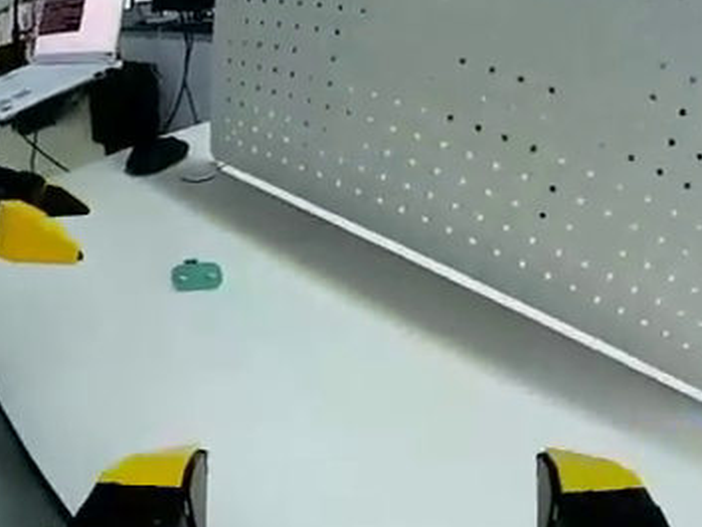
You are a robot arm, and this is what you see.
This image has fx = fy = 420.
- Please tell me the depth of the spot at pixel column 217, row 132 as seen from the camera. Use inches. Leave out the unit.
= 20
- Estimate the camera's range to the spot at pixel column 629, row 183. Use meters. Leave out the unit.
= 0.27
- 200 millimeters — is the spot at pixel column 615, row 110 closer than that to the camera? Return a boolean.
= False
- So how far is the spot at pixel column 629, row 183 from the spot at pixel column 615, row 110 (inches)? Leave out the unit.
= 2
